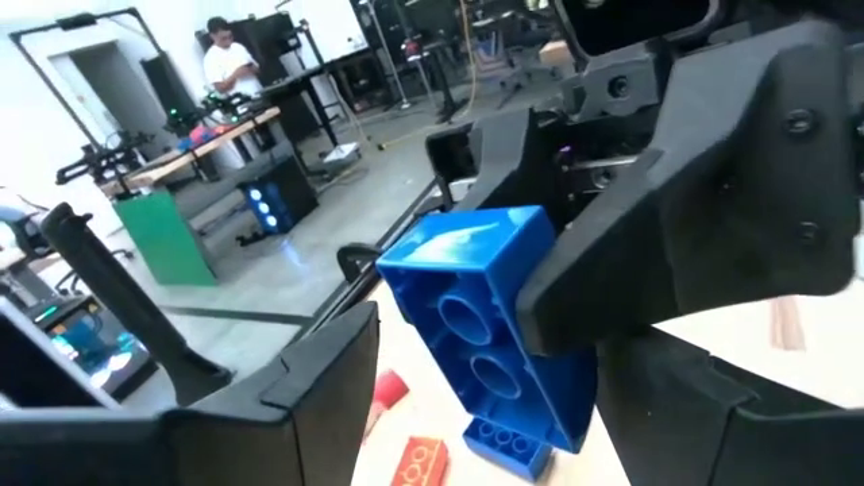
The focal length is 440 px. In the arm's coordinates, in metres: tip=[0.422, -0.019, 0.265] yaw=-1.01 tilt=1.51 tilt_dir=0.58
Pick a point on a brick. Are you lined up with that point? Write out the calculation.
Brick: pixel (474, 324)
Where the gripper would land, going straight down: (476, 323)
Gap right in the image ≈ 0.001 m
Gap up in the image ≈ -0.016 m
Image right, in the arm's axes = (cos(yaw), sin(yaw)) = (cos(-1.01), sin(-1.01)) = (0.532, -0.847)
Image up, in the arm's axes = (-sin(yaw), cos(yaw)) = (0.847, 0.532)
Move = gap right * image right + gap up * image up = 0.001 * (0.532, -0.847) + (-0.016) * (0.847, 0.532) = (-0.013, -0.009) m
New position = tip + move = (0.422, -0.019) + (-0.013, -0.009) = (0.409, -0.028) m
Length of the move = sqrt((-0.013)^2 + (-0.009)^2) = 0.016 m
Lined up (within 0.02 m)? 0.016 < 0.02, so yes
